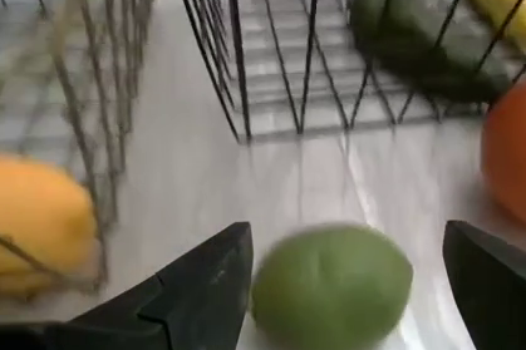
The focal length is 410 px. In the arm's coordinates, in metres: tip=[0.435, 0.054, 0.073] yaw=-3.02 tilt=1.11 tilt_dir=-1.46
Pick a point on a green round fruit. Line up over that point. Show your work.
Green round fruit: at (329, 295)
Going straight down, the gripper lands at: (340, 299)
Gap right in the image: about -0.003 m
Gap up in the image: about 0.000 m
Image right, in the arm's axes = (cos(yaw), sin(yaw)) = (cos(-3.02), sin(-3.02)) = (-0.993, -0.121)
Image up, in the arm's axes = (-sin(yaw), cos(yaw)) = (0.121, -0.993)
Move = gap right * image right + gap up * image up = -0.003 * (-0.993, -0.121) + 0.000 * (0.121, -0.993) = (0.003, 0.000) m
New position = tip + move = (0.435, 0.054) + (0.003, 0.000) = (0.438, 0.054) m
Distance to move = sqrt(0.003^2 + 0.000^2) = 0.003 m
Already lined up (within 0.02 m)? 0.003 < 0.02, so yes
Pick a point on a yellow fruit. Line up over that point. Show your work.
Yellow fruit: at (18, 193)
Going straight down, the gripper lands at: (340, 299)
Gap right in the image: about -0.113 m
Gap up in the image: about 0.030 m
Image right, in the arm's axes = (cos(yaw), sin(yaw)) = (cos(-3.02), sin(-3.02)) = (-0.993, -0.121)
Image up, in the arm's axes = (-sin(yaw), cos(yaw)) = (0.121, -0.993)
Move = gap right * image right + gap up * image up = -0.113 * (-0.993, -0.121) + 0.030 * (0.121, -0.993) = (0.116, -0.016) m
New position = tip + move = (0.435, 0.054) + (0.116, -0.016) = (0.551, 0.038) m
Distance to move = sqrt(0.116^2 + (-0.016)^2) = 0.117 m
Already lined up (within 0.02 m)? 0.117 >= 0.02, so no
